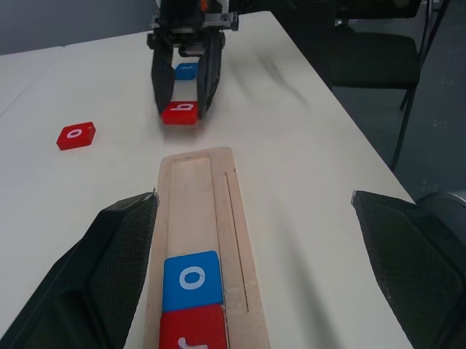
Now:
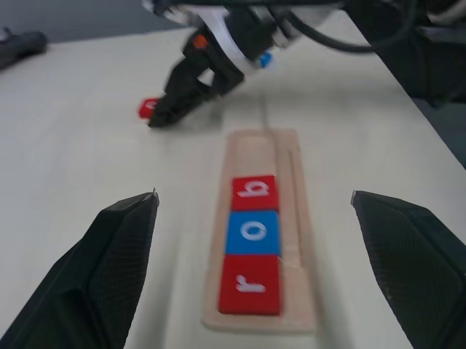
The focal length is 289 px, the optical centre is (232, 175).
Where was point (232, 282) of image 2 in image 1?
[172, 346]
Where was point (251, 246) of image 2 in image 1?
[190, 296]
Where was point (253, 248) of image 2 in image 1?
[192, 299]
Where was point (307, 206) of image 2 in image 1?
[248, 237]
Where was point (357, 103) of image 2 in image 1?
[289, 111]
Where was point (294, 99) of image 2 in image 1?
[227, 113]
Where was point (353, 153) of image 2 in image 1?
[290, 168]
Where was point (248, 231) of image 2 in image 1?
[186, 279]
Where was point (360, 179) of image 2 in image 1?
[300, 196]
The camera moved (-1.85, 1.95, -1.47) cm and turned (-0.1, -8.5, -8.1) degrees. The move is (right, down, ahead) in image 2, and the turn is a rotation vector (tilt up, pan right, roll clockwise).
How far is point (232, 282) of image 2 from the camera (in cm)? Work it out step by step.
Match in image 1: (172, 346)
Lens distortion: small
Without the rotation = (172, 346) rotated by (0.1, 8.5, 8.1) degrees = (193, 334)
Parallax in y = 334 - 282 = 52 px
Pixels from centre = 334 - 175 = 159 px
Depth = (focal length × move down - pixels from centre × move ahead) / parallax = (289 × 1.95 - 159 × (-1.47)) / 52 = (563.55 - (-233.73)) / 52 = 797.28 / 52 = 15.3 cm
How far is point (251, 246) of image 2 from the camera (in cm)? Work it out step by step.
Match in image 1: (190, 296)
Lens distortion: small
Without the rotation = (190, 296) rotated by (0.1, 8.5, 8.1) degrees = (217, 290)
Parallax in y = 290 - 246 = 44 px
Pixels from centre = 290 - 175 = 115 px
Depth = (focal length × move down - pixels from centre × move ahead) / parallax = (289 × 1.95 - 115 × (-1.47)) / 44 = (563.55 - (-169.05)) / 44 = 732.6 / 44 = 16.7 cm
